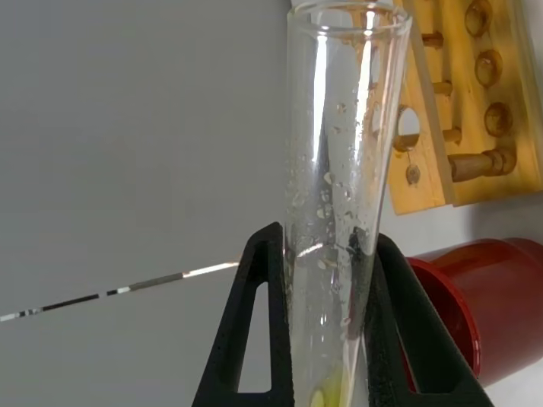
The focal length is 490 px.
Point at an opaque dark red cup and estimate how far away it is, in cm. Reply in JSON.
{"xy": [496, 283], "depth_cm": 24.7}
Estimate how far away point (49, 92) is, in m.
0.367
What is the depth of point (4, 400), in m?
0.350
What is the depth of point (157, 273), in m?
0.399
